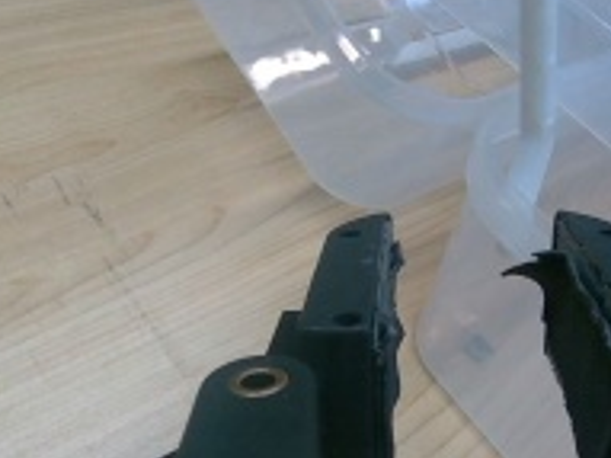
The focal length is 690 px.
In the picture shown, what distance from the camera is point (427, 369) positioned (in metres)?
0.272

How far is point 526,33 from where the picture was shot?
186 mm

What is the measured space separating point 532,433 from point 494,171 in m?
0.116

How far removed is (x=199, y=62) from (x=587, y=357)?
32.8 centimetres

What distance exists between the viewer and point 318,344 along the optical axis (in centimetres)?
8.3

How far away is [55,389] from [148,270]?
5.9 cm

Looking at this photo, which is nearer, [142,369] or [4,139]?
[142,369]

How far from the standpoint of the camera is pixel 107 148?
0.333m

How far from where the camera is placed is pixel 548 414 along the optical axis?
10.38 inches

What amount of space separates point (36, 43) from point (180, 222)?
0.137 m

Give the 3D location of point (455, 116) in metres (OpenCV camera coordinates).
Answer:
(0.052, -0.039, 0.237)

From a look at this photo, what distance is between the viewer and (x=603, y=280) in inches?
3.44

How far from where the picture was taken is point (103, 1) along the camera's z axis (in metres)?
0.409

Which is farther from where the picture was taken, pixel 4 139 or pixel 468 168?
pixel 4 139

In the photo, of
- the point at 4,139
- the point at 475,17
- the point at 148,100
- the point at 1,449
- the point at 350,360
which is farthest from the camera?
the point at 148,100

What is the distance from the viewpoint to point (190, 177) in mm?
327

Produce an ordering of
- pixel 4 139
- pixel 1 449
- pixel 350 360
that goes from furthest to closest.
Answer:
pixel 4 139
pixel 1 449
pixel 350 360

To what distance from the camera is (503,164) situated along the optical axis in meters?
0.202

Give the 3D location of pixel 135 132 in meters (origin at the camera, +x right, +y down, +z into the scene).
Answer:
(-0.076, -0.044, 0.343)

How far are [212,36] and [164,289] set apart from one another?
0.175 meters

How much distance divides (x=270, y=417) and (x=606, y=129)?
146 millimetres

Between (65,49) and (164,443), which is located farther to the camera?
(65,49)

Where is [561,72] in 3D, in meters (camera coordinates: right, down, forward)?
(0.072, -0.044, 0.188)
